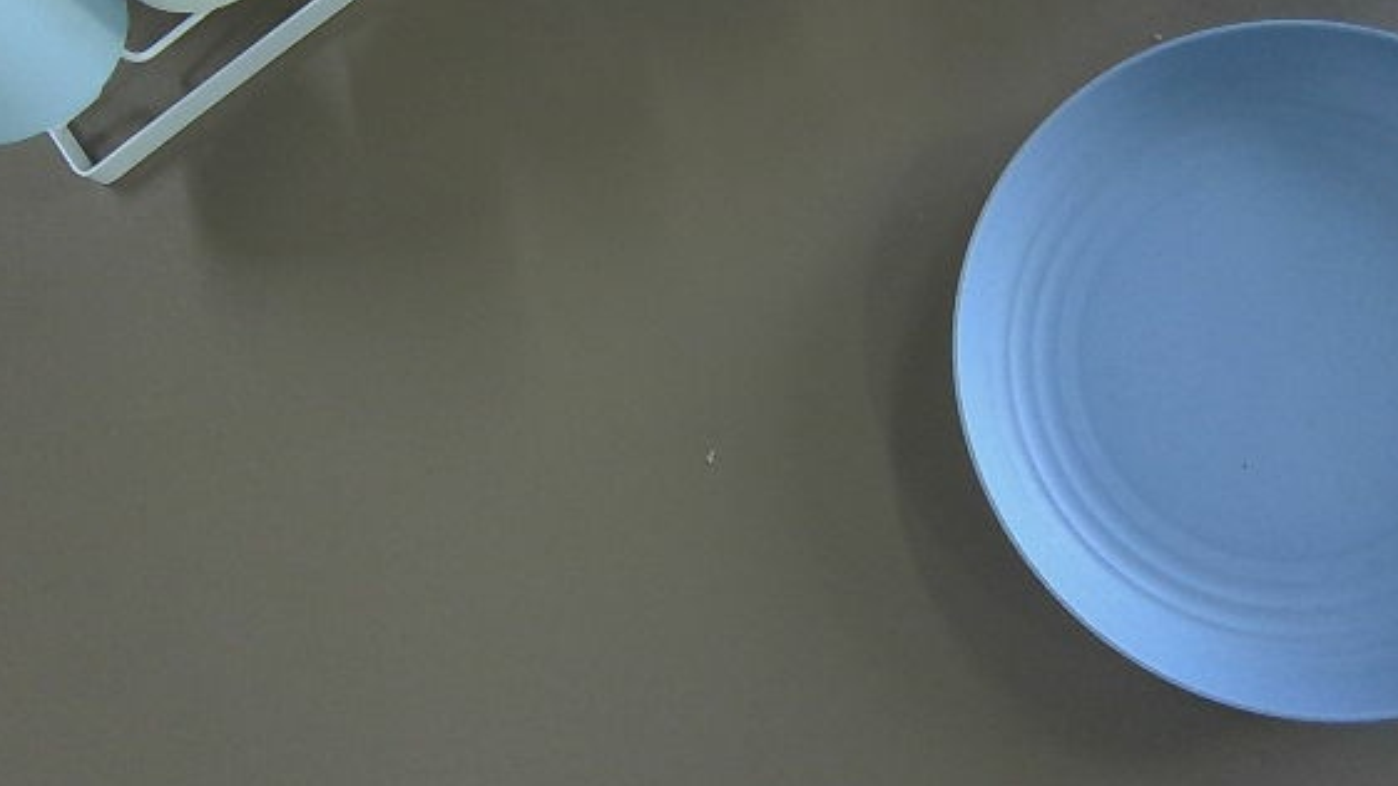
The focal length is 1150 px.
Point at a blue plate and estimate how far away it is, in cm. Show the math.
Position in the image: (1267, 369)
Opposite edges: (1246, 23), (1246, 710)
Size in pixels = 710 - 23 = 687 px
True size ≈ 22.4 cm
Distance = focal length × true size / size in pixels = 1150 × 22.4 / 687 = 37.5 cm
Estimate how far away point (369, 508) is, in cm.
41.7
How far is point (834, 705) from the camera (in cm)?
39.1
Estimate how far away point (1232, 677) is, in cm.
36.5
